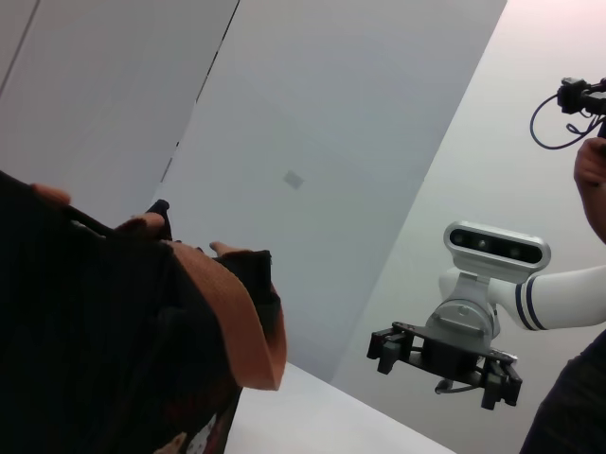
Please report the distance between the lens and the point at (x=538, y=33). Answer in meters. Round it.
1.16 meters.

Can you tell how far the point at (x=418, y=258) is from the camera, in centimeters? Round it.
122 centimeters.

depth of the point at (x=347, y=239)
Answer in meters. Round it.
0.97 meters.

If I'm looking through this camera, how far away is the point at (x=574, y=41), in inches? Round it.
46 inches.

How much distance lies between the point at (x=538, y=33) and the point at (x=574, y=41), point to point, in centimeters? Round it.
8 centimeters.

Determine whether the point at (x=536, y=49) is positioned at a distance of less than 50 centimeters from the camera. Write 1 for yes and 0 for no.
0

